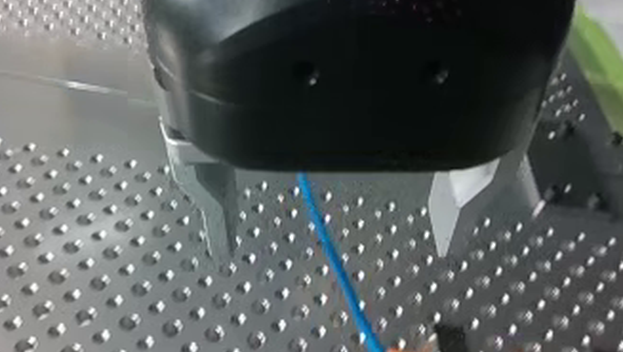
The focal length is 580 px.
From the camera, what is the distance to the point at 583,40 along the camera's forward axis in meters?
0.579

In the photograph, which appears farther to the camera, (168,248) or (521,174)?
(521,174)

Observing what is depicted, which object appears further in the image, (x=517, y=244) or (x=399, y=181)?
(x=399, y=181)

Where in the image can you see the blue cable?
(341, 273)

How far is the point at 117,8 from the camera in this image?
1.586ft

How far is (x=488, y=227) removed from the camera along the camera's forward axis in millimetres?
356

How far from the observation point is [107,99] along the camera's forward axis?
390 mm

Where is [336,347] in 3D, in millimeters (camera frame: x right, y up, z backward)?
(12, -83, -276)

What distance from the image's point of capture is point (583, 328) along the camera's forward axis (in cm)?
31.0

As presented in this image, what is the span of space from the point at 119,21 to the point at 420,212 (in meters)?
0.286

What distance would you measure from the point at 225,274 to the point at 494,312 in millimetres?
144

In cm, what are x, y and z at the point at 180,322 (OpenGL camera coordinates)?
(-6.3, -7.0, -27.0)

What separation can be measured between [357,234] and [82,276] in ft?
0.491

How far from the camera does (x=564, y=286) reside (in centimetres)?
33.0

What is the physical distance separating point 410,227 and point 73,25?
0.303 m

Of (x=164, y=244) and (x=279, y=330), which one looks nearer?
(x=279, y=330)

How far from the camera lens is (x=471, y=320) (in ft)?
0.989

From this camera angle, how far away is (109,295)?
0.275 meters
